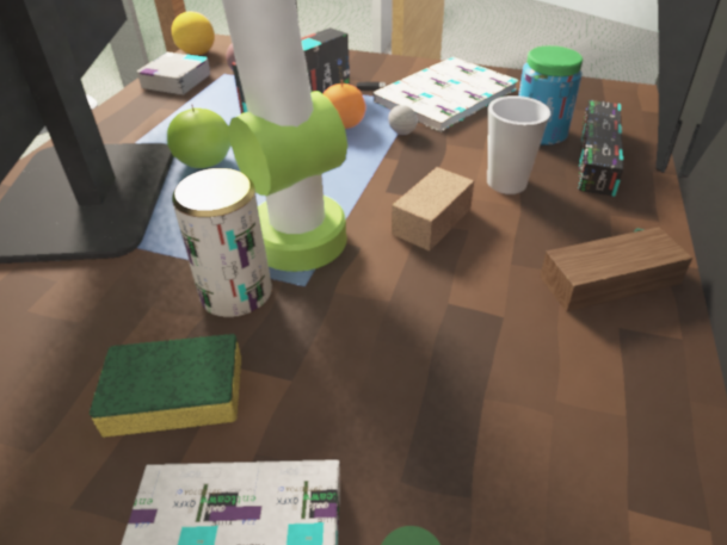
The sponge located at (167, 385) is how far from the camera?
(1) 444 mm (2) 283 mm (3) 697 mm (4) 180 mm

1

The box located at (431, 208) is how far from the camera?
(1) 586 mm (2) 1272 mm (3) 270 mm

1

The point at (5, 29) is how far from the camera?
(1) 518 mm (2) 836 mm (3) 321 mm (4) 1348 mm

1

